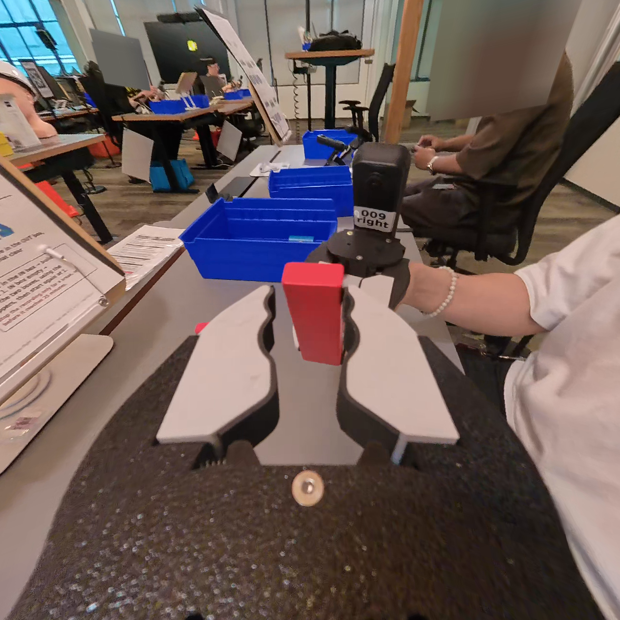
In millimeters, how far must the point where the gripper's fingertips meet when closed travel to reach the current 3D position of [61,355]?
492

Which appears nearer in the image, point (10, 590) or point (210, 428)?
point (210, 428)

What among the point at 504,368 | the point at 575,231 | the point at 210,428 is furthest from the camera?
the point at 575,231

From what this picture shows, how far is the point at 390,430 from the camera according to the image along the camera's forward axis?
6.3cm

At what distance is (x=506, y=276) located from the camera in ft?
1.313

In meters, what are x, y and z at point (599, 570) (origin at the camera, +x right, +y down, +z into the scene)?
(0.276, 0.249, 0.248)

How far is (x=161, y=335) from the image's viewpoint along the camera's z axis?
0.451 meters

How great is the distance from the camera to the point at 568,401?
0.300 metres

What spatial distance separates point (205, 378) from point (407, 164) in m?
0.210

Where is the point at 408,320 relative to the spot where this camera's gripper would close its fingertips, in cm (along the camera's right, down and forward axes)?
(17.2, 2.9, 31.0)

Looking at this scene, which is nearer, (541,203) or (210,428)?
(210,428)

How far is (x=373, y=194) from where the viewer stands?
0.744 feet

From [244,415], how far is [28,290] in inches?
15.65

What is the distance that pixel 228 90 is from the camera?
419.9 centimetres

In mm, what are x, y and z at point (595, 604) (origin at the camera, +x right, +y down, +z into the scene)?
(44, 45, 40)

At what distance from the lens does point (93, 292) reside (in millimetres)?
353

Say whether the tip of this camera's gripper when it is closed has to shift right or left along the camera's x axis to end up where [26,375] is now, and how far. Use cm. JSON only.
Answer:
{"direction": "left", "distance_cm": 29.8}

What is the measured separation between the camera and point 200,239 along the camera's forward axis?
0.487 meters

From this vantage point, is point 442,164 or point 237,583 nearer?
point 237,583

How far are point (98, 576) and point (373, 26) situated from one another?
7480 mm

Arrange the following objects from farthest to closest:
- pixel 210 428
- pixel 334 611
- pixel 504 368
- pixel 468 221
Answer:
pixel 468 221, pixel 504 368, pixel 210 428, pixel 334 611

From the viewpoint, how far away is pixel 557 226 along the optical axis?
7.284 ft

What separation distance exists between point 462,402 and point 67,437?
45.0 centimetres

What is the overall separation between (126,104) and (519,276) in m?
4.075

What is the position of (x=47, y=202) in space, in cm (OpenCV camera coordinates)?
(-34.9, -14.3, 34.6)

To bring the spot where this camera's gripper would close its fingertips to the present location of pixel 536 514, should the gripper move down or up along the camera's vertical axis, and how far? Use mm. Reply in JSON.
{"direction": "down", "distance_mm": 49}

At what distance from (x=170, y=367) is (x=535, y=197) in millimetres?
1326
